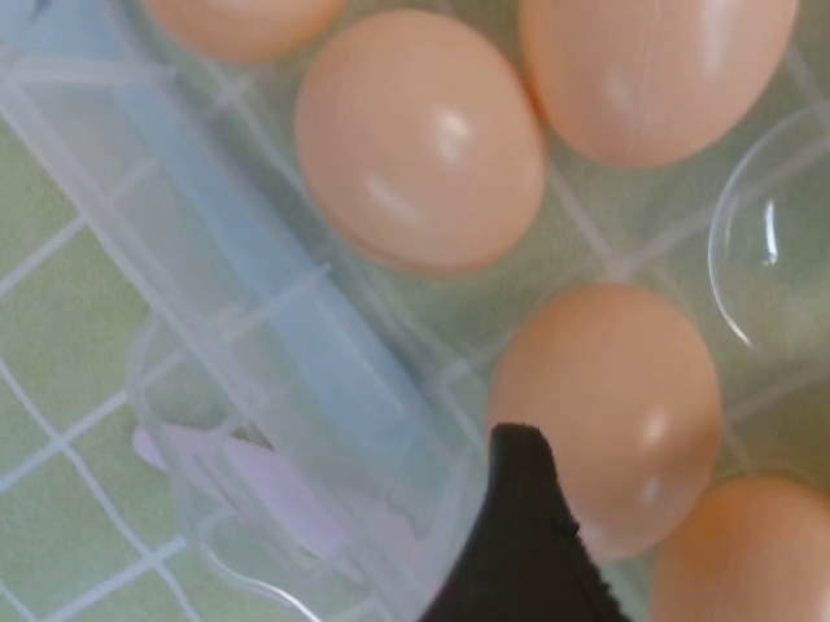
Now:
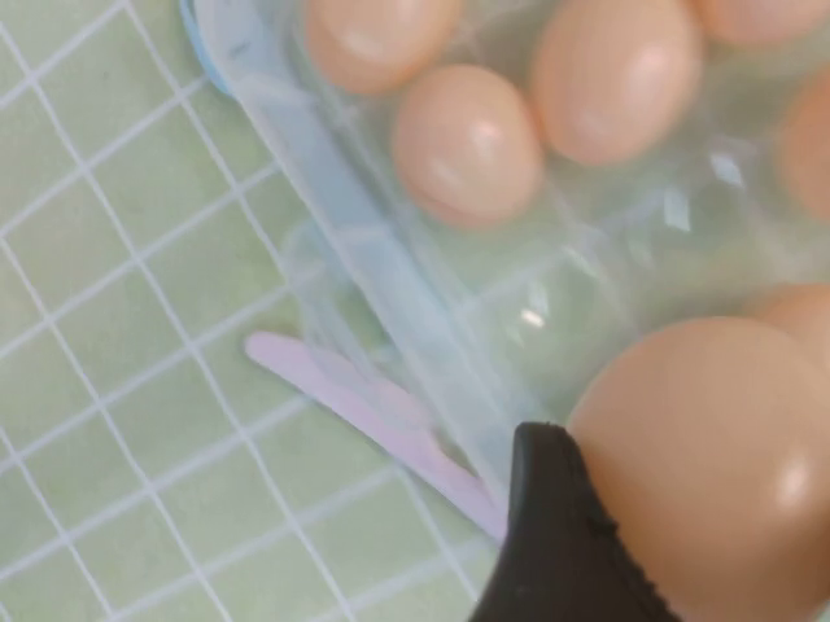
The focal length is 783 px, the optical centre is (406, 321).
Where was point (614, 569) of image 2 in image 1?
on the gripper
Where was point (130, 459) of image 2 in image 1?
[6, 588]
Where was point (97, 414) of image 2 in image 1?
out of view
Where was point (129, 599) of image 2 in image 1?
out of view
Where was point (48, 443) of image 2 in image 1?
out of view
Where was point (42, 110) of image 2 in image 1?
out of view
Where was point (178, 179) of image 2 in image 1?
out of view
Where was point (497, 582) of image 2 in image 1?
on the gripper
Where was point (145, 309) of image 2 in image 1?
out of view
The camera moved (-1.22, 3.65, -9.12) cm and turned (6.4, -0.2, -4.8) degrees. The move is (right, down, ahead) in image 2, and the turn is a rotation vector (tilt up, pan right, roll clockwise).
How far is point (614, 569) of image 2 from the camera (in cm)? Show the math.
In image 1: it moves with the camera, so can't triangulate
Depth by eye ≈ 7.5 cm
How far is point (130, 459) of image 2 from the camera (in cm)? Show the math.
In image 1: (6, 588)
Lens distortion: small
Without the rotation = (6, 588) rotated by (-6.4, 0.2, 4.8) degrees = (-33, 653)
Parallax in y = 653 − 459 = 194 px
Pixels from centre = 653 − 321 = 332 px
Depth = (focal length × move down − pixels from centre × move ahead) / parallax = (783 × 3.65 − 332 × (-9.12)) / 194 = (2857.95 − (-3027.84)) / 194 = 5885.79 / 194 = 30.3 cm
